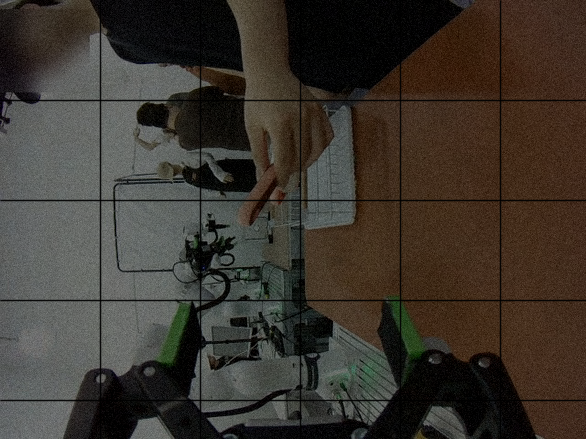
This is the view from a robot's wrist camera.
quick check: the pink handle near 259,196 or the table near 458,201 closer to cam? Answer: The pink handle
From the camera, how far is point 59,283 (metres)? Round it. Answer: 3.5m
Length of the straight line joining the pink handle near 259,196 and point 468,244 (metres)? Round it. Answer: 0.3m
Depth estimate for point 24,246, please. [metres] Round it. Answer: 3.4m
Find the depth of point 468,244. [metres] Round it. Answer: 0.4m
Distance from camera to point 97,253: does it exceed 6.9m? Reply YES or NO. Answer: NO
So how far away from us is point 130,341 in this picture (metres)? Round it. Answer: 3.7m
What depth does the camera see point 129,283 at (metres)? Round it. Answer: 3.8m
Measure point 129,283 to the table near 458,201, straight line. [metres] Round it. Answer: 4.2m
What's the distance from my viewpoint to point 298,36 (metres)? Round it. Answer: 0.6m
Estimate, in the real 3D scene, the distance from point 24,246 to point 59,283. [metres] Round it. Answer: 0.8m
